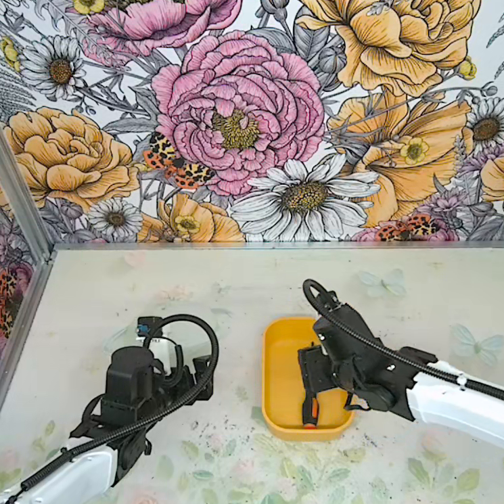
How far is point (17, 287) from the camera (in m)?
1.172
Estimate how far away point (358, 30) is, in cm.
90.0
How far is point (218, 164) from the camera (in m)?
1.105
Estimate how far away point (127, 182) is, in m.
1.142
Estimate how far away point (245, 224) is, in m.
1.235
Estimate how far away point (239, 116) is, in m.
1.024
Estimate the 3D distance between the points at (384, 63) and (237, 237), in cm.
51.8
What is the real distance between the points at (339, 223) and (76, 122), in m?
0.621
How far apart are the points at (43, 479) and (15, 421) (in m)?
0.488
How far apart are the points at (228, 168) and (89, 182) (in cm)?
31.4
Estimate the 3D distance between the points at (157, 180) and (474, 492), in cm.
87.6
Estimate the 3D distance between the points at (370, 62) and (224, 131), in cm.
31.1
